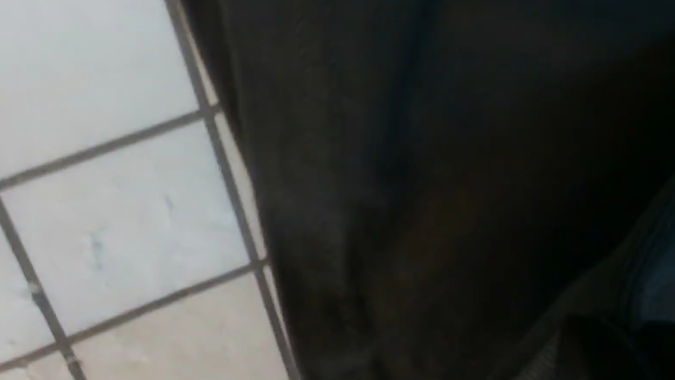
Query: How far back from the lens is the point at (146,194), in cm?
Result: I'd say 17.6 cm.
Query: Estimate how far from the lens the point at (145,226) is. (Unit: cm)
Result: Estimated at 17.9 cm.
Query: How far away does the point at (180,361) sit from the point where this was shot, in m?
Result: That's 0.194 m.
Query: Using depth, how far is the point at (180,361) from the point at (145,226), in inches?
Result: It's about 1.5 in.
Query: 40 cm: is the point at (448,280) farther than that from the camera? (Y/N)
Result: N
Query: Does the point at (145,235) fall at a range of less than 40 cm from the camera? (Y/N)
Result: Y
